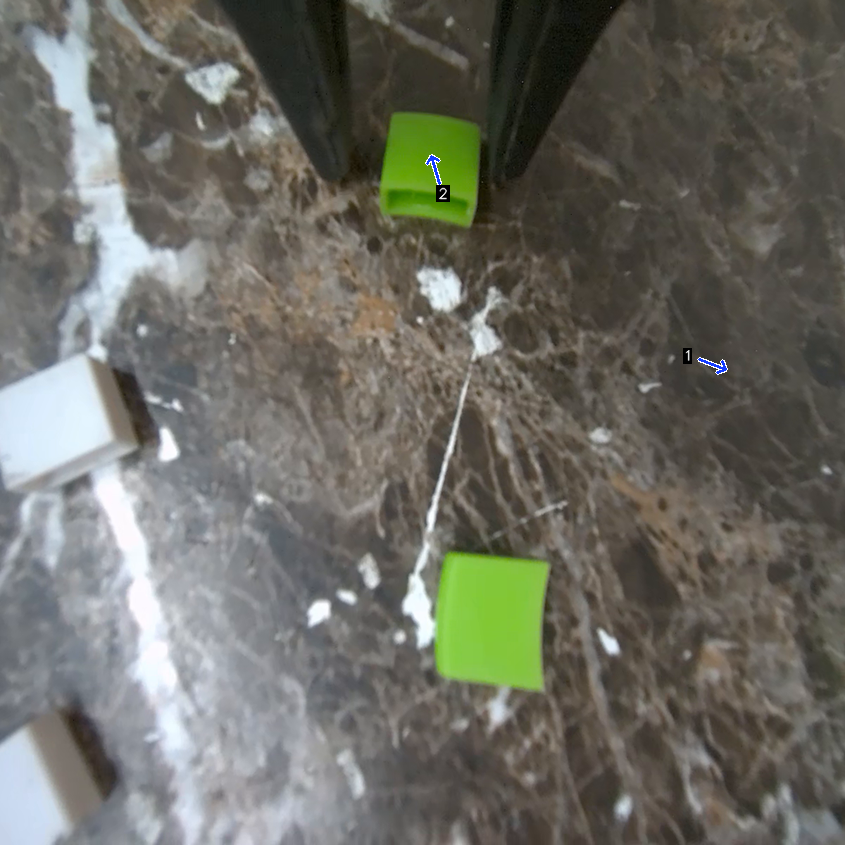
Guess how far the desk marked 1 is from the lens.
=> 9.5 centimeters.
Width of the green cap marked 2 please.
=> 1.8 centimeters.
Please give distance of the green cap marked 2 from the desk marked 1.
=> 7.0 centimeters.
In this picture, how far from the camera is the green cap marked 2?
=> 9.0 centimeters.
